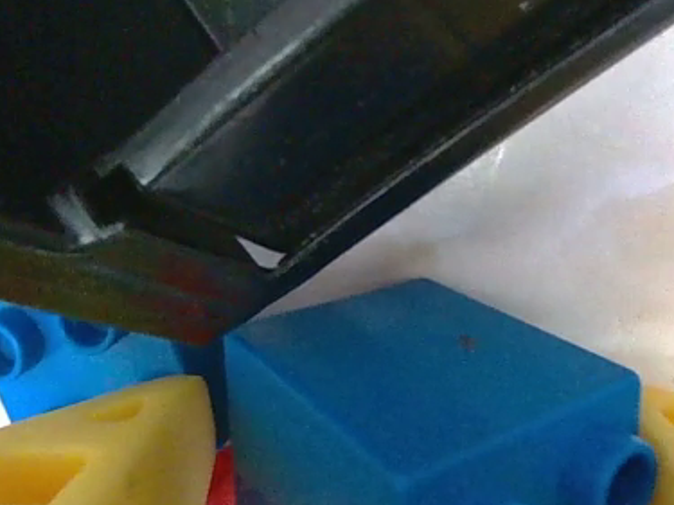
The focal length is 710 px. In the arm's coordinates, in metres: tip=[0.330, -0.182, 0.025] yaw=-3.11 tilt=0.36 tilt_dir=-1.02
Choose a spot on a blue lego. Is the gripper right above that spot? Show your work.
Blue lego: at (423, 437)
Going straight down, the gripper lands at: (403, 415)
Offset right in the picture ≈ 0.006 m
Offset up in the picture ≈ 0.013 m, after correcting for the viewing angle (in raw pixels, the point is below the landing spot)
Picture right, in the arm's axes = (cos(yaw), sin(yaw)) = (cos(-3.11), sin(-3.11)) = (-1.000, -0.032)
Picture up, in the arm's axes = (-sin(yaw), cos(yaw)) = (0.032, -1.000)
Move = offset right × picture right + offset up × picture up = 0.006 × (-1.000, -0.032) + 0.013 × (0.032, -1.000) = (-0.006, -0.013) m
Target = tip + move = (0.330, -0.182) + (-0.006, -0.013) = (0.324, -0.195) m
Distance to move = √((-0.006)² + (-0.013)²) = 0.014 m
Lined up (within 0.02 m)? 0.014 < 0.02, so yes
